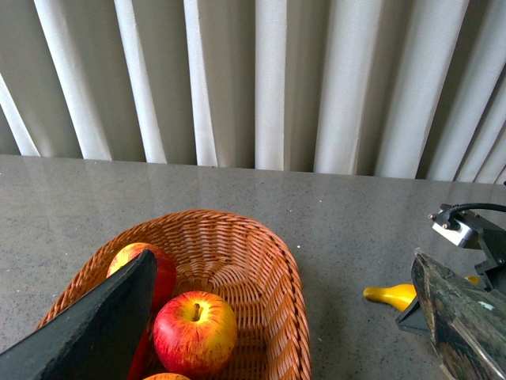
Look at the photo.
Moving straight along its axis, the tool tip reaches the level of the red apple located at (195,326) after 9 centimetres.
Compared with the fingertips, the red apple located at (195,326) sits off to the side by 6 centimetres left.
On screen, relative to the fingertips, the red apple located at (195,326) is lower.
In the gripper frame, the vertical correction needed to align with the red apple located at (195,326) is 15 centimetres down.
